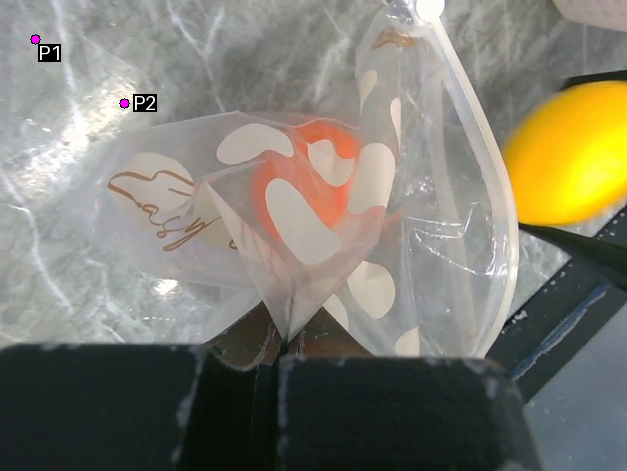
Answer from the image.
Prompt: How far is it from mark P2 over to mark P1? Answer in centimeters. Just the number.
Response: 4.7

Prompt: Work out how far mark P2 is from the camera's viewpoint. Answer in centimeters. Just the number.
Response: 21.2

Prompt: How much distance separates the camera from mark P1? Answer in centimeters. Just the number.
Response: 19.0

